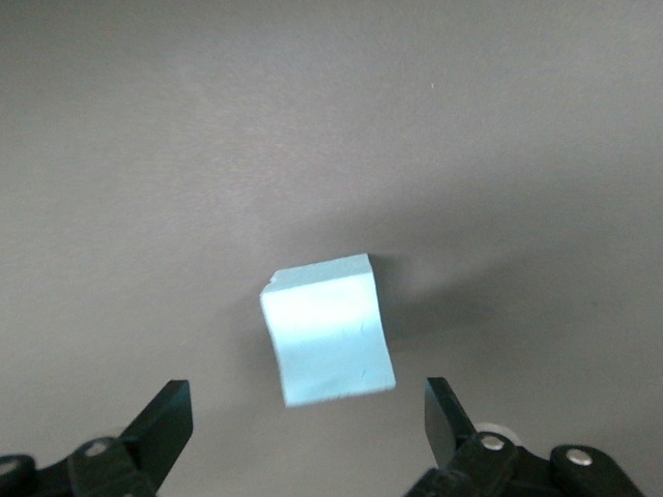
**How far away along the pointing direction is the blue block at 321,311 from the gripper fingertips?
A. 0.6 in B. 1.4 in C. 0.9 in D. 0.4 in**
B

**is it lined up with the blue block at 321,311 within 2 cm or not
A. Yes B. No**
B

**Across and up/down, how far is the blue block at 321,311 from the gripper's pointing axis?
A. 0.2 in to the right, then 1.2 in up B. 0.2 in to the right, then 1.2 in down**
A

